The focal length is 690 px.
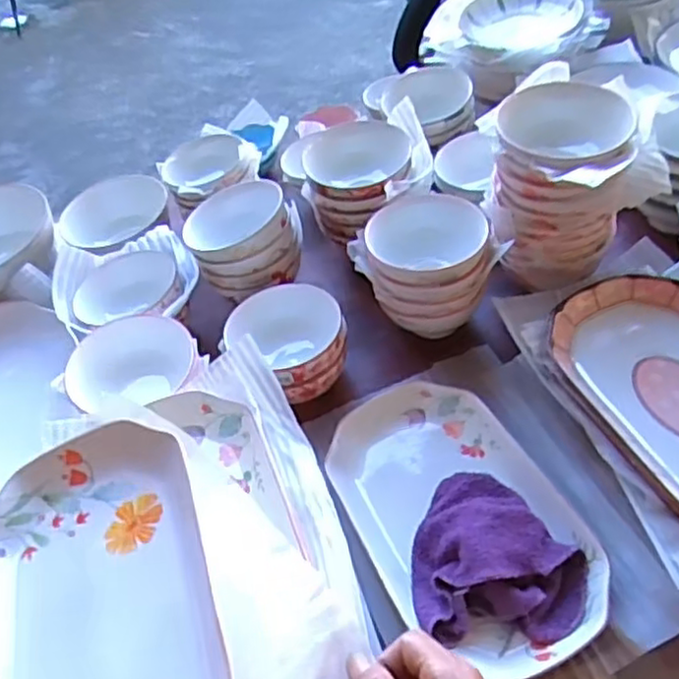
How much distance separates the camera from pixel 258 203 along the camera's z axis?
78.7cm

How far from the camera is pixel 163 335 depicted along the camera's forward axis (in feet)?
2.293

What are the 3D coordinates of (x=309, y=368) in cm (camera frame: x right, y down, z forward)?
(-3.0, 2.9, 69.6)

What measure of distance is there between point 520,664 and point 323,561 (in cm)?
18.6

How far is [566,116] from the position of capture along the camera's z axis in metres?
0.686

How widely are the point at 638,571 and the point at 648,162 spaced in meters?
0.382

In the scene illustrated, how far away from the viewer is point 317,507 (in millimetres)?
530

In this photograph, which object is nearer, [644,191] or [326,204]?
[644,191]

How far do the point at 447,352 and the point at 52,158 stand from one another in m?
1.839

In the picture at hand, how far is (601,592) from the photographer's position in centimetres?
55.2

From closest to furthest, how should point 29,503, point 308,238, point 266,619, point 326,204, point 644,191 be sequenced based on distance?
1. point 266,619
2. point 29,503
3. point 644,191
4. point 326,204
5. point 308,238

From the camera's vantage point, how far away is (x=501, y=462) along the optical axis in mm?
665

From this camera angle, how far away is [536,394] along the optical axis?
0.716m

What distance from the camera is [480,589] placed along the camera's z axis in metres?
0.569

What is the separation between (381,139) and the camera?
80.8 cm

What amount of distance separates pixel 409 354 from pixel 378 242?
0.460 ft

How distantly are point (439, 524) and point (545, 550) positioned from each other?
0.090 meters

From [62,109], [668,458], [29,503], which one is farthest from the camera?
[62,109]

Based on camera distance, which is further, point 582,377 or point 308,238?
point 308,238

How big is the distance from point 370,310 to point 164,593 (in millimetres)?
433

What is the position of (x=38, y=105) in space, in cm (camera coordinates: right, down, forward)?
(-103.3, -80.3, 237.4)

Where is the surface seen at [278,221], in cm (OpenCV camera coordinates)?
(-6.8, -13.2, 77.8)

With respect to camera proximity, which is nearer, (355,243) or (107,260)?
(355,243)
